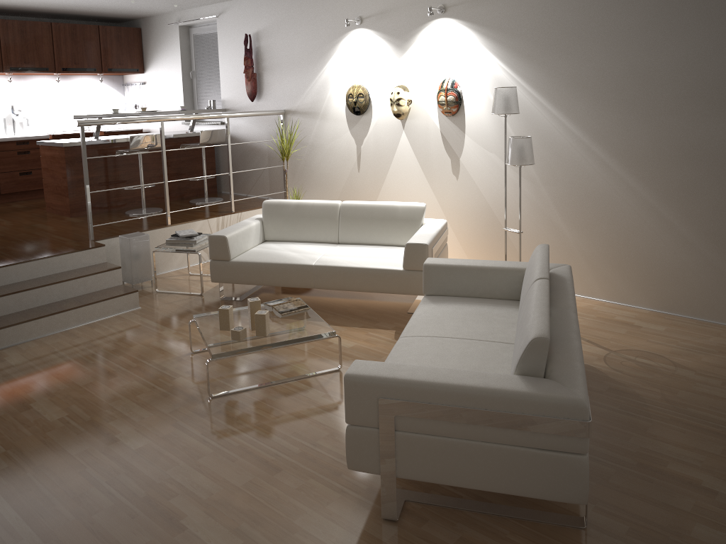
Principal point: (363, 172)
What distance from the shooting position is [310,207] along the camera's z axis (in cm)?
536

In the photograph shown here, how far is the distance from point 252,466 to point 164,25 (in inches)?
270

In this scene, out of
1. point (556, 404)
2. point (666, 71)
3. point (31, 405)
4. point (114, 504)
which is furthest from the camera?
point (666, 71)

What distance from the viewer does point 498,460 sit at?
2.24 meters

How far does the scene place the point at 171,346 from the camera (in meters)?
4.18

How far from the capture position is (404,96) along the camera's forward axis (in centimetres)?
575

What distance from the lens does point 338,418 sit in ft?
10.4

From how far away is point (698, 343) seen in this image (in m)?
3.95

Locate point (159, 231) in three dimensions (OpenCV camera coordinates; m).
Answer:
(-1.93, 0.56, 5.90)

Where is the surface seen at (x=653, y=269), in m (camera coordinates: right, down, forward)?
(2.12, 0.71, 4.52)

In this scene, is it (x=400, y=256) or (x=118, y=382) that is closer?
(x=118, y=382)

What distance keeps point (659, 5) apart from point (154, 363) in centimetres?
413

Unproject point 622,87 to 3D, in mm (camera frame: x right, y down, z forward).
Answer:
(1887, -622, 4521)

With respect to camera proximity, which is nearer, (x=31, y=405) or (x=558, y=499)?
(x=558, y=499)

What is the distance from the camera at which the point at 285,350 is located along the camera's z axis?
13.3 feet

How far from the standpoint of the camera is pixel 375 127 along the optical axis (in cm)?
613

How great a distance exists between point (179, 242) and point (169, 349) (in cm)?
135

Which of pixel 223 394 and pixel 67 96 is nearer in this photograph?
pixel 223 394

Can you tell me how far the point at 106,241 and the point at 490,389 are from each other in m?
4.27

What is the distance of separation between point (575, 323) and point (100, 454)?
230 centimetres

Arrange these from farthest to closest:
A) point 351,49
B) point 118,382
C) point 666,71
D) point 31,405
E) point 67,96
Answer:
point 67,96 → point 351,49 → point 666,71 → point 118,382 → point 31,405

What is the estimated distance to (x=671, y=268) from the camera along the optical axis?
4.44m

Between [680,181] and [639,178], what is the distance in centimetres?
27
